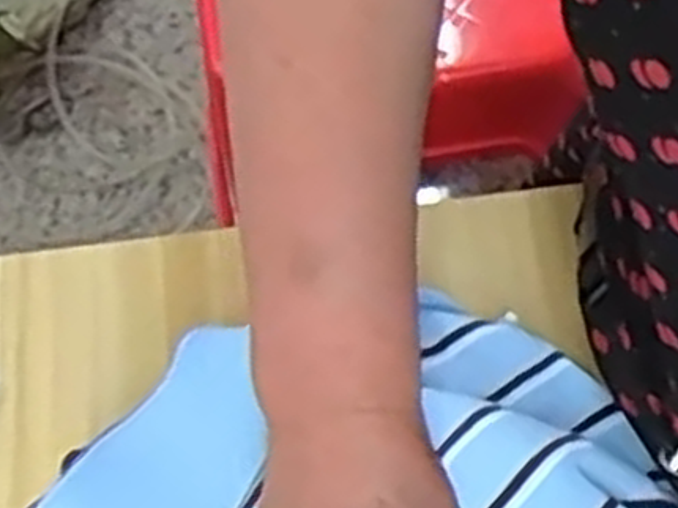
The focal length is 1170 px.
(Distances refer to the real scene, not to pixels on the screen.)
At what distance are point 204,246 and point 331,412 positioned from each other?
0.253 m

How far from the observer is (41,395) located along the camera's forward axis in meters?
0.560

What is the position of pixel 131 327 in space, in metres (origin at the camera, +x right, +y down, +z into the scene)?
(-0.096, 0.035, 0.573)

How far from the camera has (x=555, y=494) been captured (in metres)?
0.438

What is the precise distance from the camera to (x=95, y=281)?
1.924 ft

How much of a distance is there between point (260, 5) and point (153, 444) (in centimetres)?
20.2

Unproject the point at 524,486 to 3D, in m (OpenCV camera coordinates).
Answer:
(0.071, 0.090, 0.442)

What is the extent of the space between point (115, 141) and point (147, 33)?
6.48 inches

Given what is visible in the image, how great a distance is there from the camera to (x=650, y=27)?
0.784ft

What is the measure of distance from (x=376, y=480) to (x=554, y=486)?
0.413 ft

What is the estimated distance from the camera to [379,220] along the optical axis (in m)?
0.342

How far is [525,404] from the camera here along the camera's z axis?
504mm

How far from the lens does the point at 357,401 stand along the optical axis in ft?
1.121

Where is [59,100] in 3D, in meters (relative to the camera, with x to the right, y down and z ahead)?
(-0.337, -0.185, 1.543)

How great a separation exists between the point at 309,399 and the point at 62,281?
27.2cm

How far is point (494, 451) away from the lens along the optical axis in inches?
17.80

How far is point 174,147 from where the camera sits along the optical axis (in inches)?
59.09
